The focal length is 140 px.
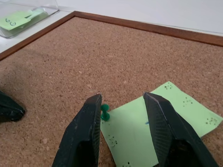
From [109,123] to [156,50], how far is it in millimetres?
104

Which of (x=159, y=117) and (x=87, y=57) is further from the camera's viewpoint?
(x=87, y=57)

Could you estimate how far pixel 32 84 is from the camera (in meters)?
0.151

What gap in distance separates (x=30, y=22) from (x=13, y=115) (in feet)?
0.806

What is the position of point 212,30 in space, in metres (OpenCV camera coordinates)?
(0.136, -0.070, 0.179)

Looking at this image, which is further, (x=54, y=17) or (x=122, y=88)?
(x=54, y=17)

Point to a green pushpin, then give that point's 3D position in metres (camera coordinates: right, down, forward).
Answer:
(104, 113), at (-0.004, 0.023, 0.106)

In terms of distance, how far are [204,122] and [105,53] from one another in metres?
0.122

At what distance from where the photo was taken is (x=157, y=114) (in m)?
0.074

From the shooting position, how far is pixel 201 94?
0.372 ft

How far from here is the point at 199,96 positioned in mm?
112

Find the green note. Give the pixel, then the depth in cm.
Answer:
(134, 130), 10.1 cm

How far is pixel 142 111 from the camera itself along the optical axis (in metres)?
0.111

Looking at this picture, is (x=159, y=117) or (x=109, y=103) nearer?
(x=159, y=117)

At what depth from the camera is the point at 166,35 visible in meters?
0.178

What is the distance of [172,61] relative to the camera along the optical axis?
0.144 m

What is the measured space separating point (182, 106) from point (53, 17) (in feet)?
0.985

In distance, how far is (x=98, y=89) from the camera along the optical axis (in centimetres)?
13.4

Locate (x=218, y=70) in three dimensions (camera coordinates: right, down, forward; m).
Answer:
(0.102, -0.012, 0.127)
